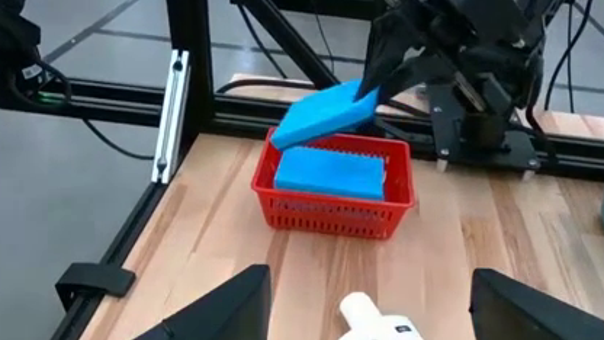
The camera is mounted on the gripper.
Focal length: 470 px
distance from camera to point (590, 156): 60.1 centimeters
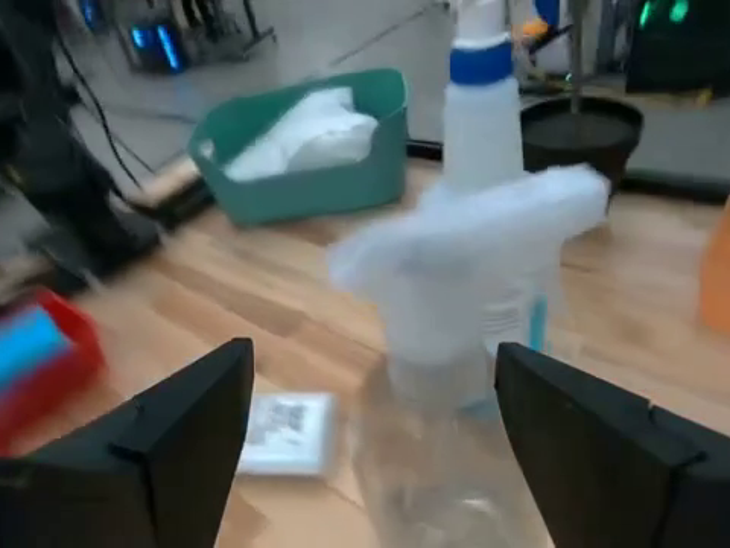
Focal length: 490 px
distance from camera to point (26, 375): 40.6 centimeters
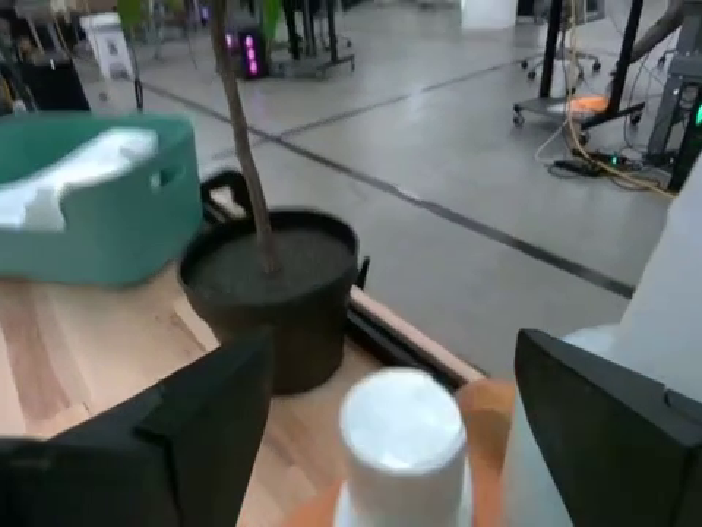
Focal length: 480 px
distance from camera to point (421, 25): 615.5 centimeters
